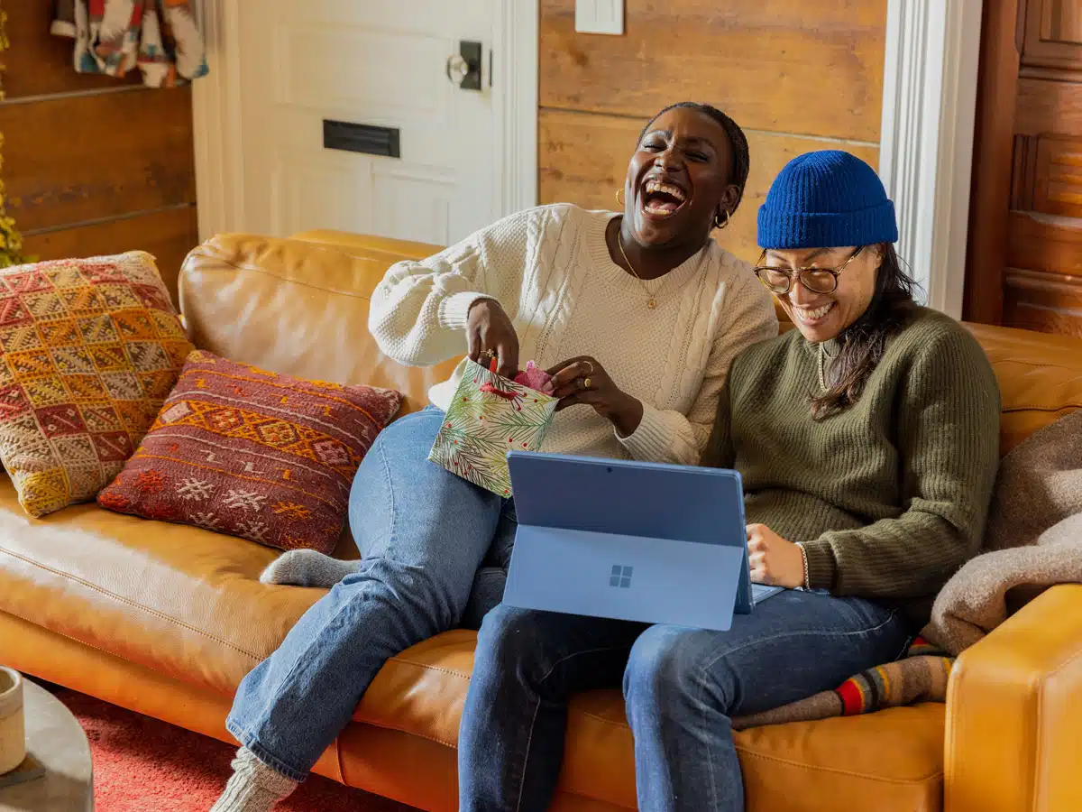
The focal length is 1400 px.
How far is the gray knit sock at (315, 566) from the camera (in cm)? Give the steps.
Endpoints: (267, 565), (355, 572)
Actual size ≈ 13.2 cm
Size in the image = sqrt((355 - 267)^2 + (572 - 565)^2) = 88 px
Depth = focal length * actual size / size in the image = 1400 * 13.2 / 88 = 210.0 cm
